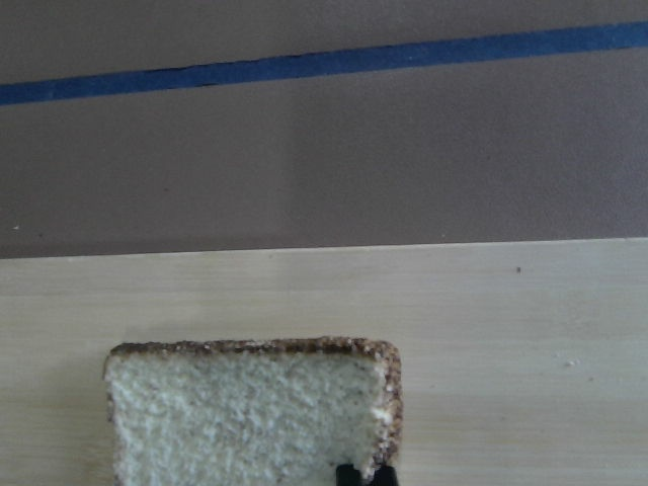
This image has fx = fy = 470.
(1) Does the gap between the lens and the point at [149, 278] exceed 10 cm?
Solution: Yep
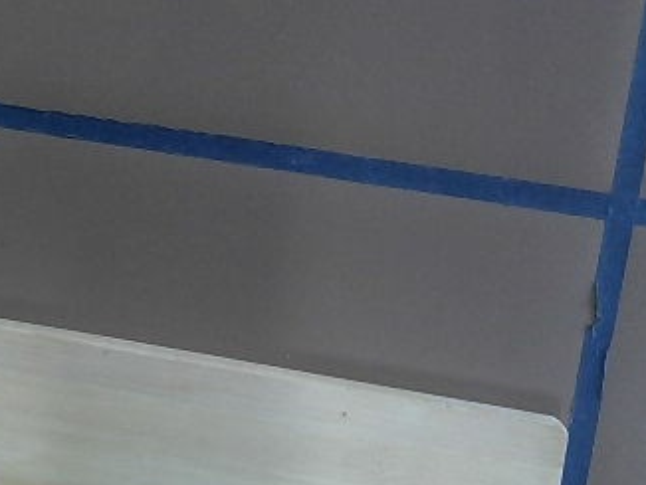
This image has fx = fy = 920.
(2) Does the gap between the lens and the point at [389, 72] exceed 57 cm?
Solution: Nope
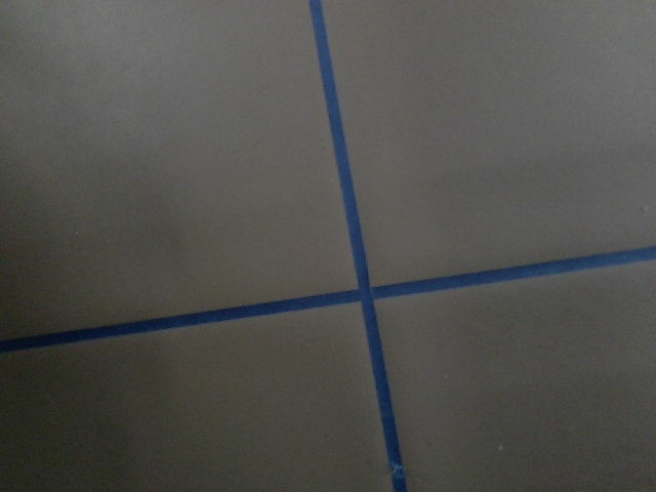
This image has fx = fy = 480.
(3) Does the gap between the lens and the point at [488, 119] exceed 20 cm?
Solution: Yep
